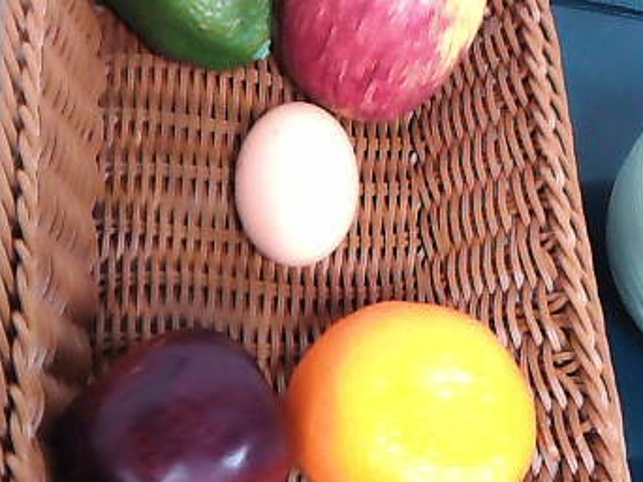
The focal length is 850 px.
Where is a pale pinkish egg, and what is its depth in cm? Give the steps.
Pixel: (294, 185)
Edges: (288, 102), (304, 265)
Size in pixels = √((304 - 288)² + (265 - 102)²) = 164 px
Actual size ≈ 5.8 cm
Depth = focal length · actual size / size in pixels = 850 · 5.8 / 164 = 30.1 cm
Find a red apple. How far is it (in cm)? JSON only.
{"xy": [384, 4], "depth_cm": 28.4}
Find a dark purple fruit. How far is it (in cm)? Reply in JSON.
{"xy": [172, 439], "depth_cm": 22.9}
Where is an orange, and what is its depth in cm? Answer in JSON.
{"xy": [414, 415], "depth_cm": 24.9}
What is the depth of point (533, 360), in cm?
29.4
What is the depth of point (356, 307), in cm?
32.6
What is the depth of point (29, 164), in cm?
24.8
